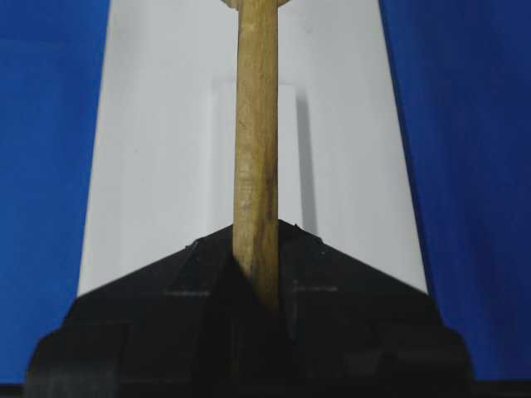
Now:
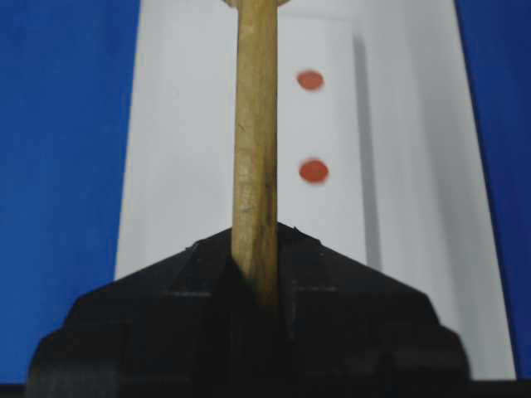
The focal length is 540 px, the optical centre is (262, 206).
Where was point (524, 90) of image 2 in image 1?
[455, 144]
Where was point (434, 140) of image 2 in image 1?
[374, 192]
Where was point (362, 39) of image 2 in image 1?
[308, 100]
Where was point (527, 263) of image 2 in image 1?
[460, 303]
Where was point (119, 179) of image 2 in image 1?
[82, 234]
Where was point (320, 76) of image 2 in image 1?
hidden
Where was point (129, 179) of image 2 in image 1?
[92, 234]
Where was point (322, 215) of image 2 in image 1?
hidden
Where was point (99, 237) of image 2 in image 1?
[63, 289]
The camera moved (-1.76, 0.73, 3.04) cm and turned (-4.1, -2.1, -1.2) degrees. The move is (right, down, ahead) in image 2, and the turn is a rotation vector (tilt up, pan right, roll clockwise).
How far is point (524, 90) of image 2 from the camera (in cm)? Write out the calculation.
In image 1: (455, 144)
Lens distortion: small
Corrected for the turn = (455, 144) rotated by (4.1, 2.1, 1.2) degrees = (482, 108)
Disparity in x = 482 - 524 = -42 px
Pixels from centre = 482 - 262 = 220 px
Depth = (focal length × move right - pixels from centre × move ahead) / disparity = (540 × (-1.76) - 220 × 3.04) / (-42) = (-950.4 - 668.8) / (-42) = -1619.2 / (-42) = 38.6 cm
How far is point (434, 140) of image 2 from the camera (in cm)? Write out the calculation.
In image 1: (374, 192)
Lens distortion: small
Corrected for the turn = (374, 192) rotated by (4.1, 2.1, 1.2) degrees = (396, 156)
Disparity in x = 396 - 434 = -38 px
Pixels from centre = 396 - 262 = 134 px
Depth = (focal length × move right - pixels from centre × move ahead) / disparity = (540 × (-1.76) - 134 × 3.04) / (-38) = (-950.4 - 407.36) / (-38) = -1357.76 / (-38) = 35.7 cm
